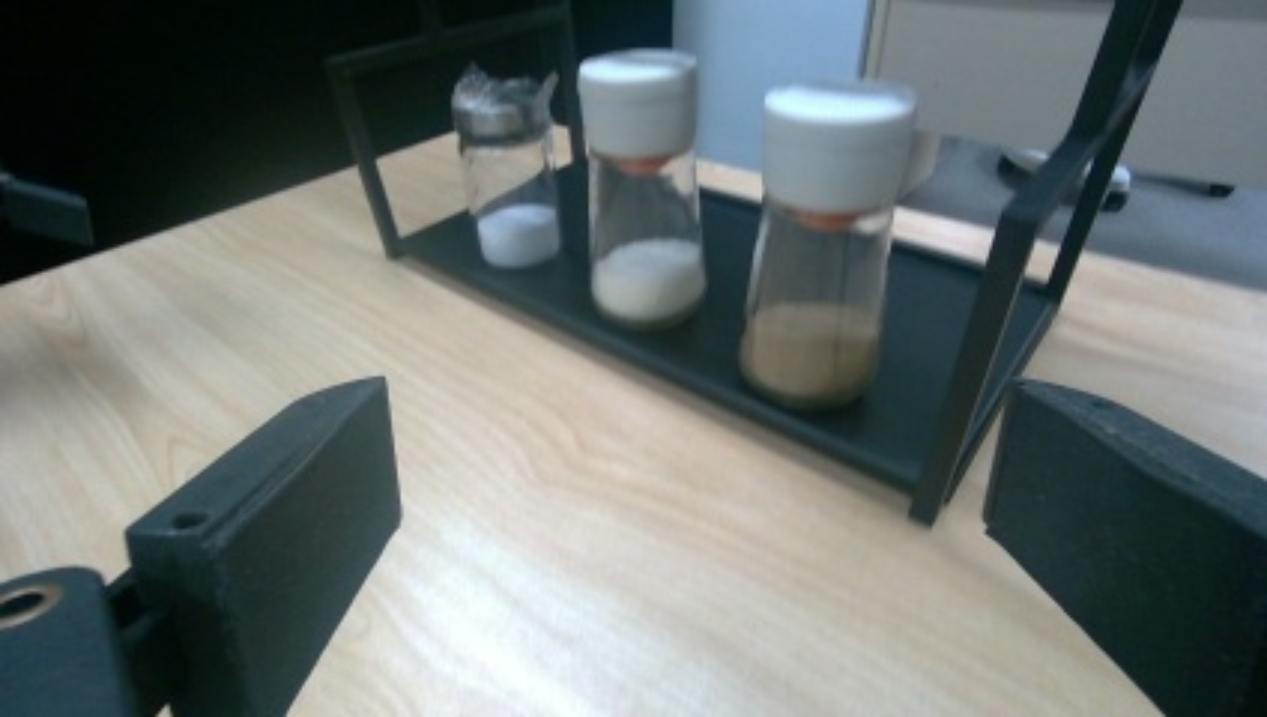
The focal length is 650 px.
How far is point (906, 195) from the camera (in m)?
2.05
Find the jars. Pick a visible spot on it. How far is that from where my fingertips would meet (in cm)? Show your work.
Where the fingertips would meet: pixel (684, 397), depth ≈ 11.2 cm
Jars: pixel (643, 195), depth ≈ 31.0 cm
Ahead = object depth − fingertip depth = 31.0 − 11.2 = 19.8 cm
Right of the fingertips ≈ -0.4 cm
Down from the fingertips ≈ -8.4 cm
Total distance = √(ahead² + right² + down²) = √(19.8² + (-0.4)² + (-8.4)²) = 21.5 cm
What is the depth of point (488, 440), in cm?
30.0
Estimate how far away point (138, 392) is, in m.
0.36
